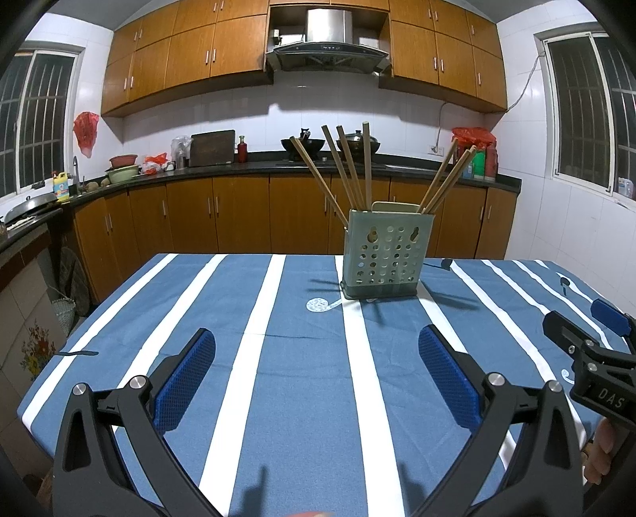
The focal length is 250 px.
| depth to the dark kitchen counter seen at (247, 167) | 149 centimeters |
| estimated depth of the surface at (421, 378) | 24 centimeters |
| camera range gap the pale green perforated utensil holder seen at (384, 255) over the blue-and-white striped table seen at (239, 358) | 10 centimeters |
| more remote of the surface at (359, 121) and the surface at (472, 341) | the surface at (359, 121) |
